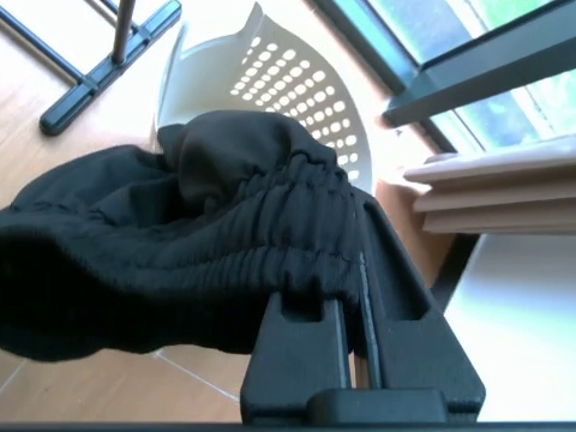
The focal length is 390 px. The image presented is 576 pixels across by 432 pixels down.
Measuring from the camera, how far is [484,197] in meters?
0.95

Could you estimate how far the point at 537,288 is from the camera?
0.95 metres

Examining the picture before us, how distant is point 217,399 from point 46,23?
834mm

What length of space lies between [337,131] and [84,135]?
49.9 centimetres

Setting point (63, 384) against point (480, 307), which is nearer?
point (63, 384)

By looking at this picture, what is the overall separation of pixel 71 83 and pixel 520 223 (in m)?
1.03

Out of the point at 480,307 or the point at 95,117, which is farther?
the point at 480,307

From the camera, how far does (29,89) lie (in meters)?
0.74

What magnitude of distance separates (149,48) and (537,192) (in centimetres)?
89.6

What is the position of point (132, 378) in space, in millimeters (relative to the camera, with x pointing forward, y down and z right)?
(791, 324, -309)

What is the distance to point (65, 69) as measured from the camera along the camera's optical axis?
76.2 cm

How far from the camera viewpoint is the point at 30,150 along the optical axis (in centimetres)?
74.4

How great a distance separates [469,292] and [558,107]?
1.774ft

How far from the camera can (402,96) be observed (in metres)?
1.08

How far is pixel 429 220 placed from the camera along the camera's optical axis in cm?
114.1

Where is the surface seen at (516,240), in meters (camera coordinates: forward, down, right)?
(1.080, 0.070, 0.654)

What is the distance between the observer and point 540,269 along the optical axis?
976 mm

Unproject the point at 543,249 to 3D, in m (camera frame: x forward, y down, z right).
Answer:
(1.005, 0.088, 0.682)

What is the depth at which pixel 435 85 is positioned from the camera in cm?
98.2

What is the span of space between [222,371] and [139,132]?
552 millimetres

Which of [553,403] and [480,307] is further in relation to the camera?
[480,307]
